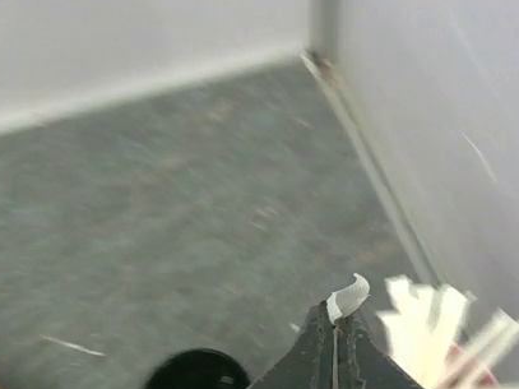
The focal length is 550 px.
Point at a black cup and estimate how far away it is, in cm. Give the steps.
Position in the image: (200, 379)
Edges: (147, 380), (249, 380)
Apparent size = 249 − 147 = 102 px
True size ≈ 7.8 cm
Depth = focal length × true size ÷ apparent size = 550 × 7.8 ÷ 102 = 42.1 cm
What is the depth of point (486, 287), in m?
0.57
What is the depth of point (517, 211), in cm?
46.5
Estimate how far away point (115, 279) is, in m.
0.60
